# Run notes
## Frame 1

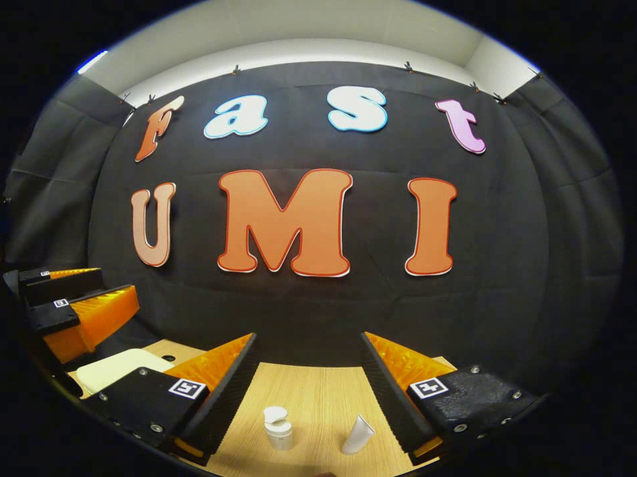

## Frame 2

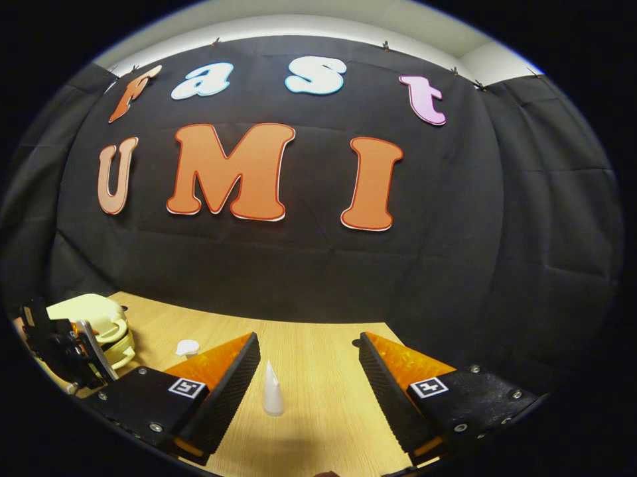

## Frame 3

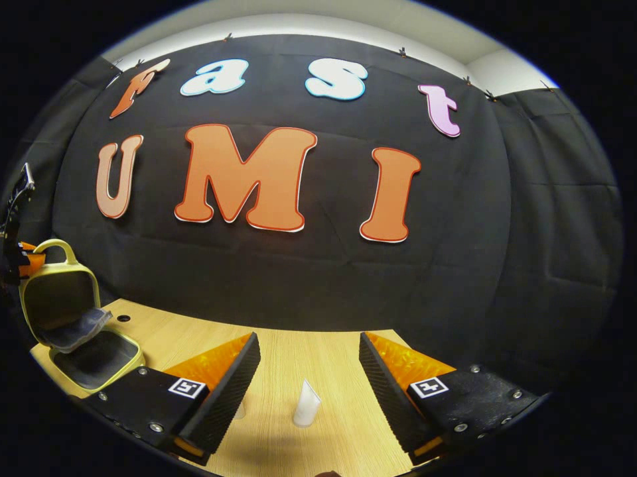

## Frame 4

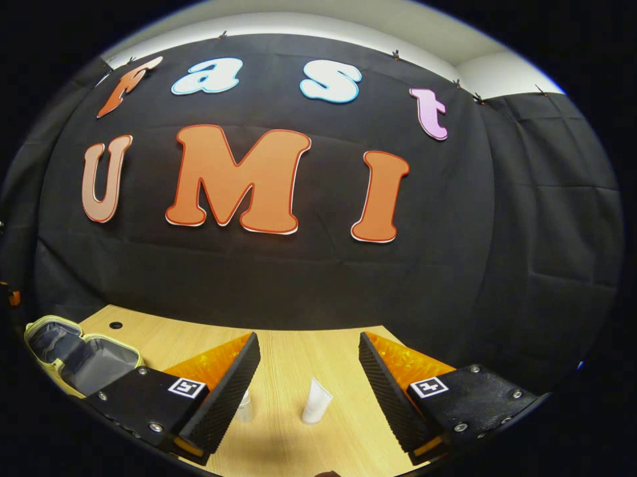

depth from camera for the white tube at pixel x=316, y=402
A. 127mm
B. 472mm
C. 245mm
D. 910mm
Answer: C. 245mm
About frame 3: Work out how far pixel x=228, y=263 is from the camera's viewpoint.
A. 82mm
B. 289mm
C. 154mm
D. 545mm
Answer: D. 545mm
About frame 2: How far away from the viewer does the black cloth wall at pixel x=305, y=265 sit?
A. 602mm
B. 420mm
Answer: A. 602mm
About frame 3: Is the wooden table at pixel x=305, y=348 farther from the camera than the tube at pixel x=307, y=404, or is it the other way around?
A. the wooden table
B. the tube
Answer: A. the wooden table
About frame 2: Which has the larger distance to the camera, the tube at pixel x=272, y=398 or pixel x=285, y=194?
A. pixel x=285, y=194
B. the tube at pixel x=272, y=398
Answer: A. pixel x=285, y=194
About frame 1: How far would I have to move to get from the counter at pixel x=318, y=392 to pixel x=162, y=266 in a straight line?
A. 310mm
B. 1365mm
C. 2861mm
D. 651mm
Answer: D. 651mm
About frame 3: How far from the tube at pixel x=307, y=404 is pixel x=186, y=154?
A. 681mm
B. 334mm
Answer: A. 681mm
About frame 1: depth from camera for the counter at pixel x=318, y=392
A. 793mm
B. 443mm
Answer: B. 443mm
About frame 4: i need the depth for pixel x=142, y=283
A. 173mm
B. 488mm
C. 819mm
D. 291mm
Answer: B. 488mm
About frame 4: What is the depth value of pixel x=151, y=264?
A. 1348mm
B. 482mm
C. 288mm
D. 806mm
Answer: B. 482mm
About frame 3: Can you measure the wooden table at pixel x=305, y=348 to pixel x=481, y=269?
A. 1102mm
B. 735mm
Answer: B. 735mm
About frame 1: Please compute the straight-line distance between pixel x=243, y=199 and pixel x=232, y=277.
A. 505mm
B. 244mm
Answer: B. 244mm
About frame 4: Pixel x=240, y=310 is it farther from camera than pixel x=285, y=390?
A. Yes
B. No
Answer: A. Yes
